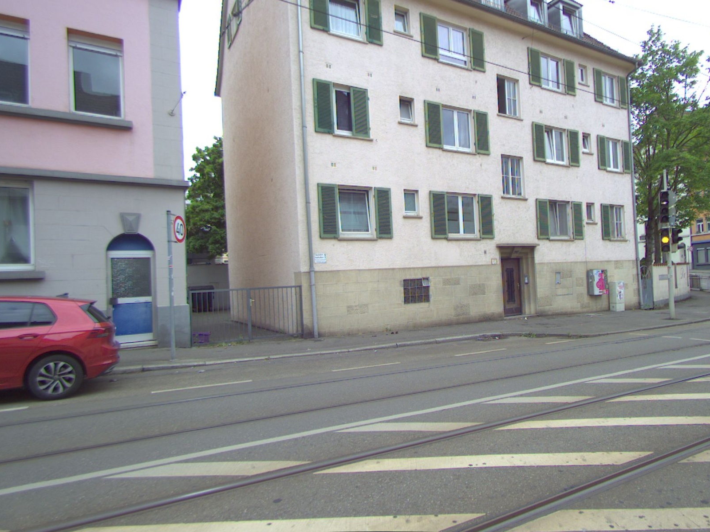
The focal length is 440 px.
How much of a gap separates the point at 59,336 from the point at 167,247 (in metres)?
3.11

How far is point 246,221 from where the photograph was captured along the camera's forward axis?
17.3m

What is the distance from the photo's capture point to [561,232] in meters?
17.4

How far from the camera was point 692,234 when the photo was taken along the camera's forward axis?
51560mm

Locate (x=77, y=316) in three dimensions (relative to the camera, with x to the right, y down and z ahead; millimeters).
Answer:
(-4065, 720, 6730)

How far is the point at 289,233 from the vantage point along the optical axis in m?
12.7

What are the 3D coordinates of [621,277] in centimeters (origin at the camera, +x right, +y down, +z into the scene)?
(1208, 50, 1900)

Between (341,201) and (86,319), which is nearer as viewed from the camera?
(86,319)

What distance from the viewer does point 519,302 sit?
651 inches

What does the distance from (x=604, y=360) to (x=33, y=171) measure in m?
11.9

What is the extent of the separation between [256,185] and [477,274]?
8.38 metres

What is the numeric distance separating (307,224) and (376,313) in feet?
10.9

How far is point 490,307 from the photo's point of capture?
1535cm

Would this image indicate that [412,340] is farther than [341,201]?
No

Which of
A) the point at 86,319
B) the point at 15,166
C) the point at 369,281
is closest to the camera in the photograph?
the point at 86,319

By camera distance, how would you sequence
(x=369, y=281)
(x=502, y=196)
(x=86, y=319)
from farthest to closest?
1. (x=502, y=196)
2. (x=369, y=281)
3. (x=86, y=319)

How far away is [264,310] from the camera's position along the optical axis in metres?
15.5

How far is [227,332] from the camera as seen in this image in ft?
43.7

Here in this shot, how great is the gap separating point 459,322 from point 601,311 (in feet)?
21.3

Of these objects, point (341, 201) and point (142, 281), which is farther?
point (341, 201)

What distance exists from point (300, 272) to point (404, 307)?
3.58m

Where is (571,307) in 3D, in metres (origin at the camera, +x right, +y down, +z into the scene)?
(8.88, 1.66, 17.32)

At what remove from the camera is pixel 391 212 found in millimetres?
13659
